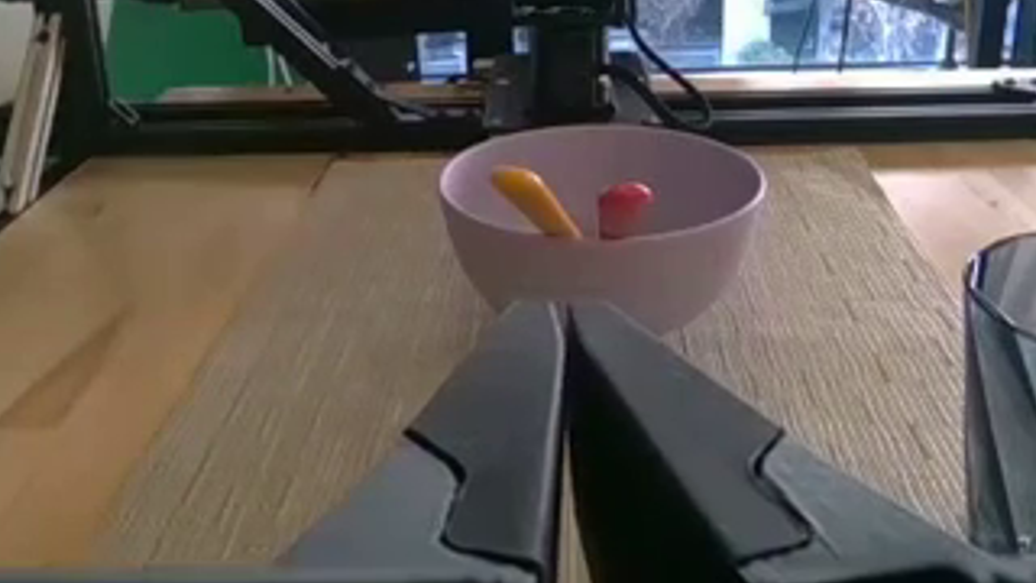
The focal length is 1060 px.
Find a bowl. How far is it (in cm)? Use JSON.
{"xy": [658, 273], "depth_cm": 43.0}
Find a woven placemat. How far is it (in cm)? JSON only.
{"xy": [830, 338], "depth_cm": 48.2}
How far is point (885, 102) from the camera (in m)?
0.795
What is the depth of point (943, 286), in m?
0.526
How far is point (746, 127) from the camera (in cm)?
75.6
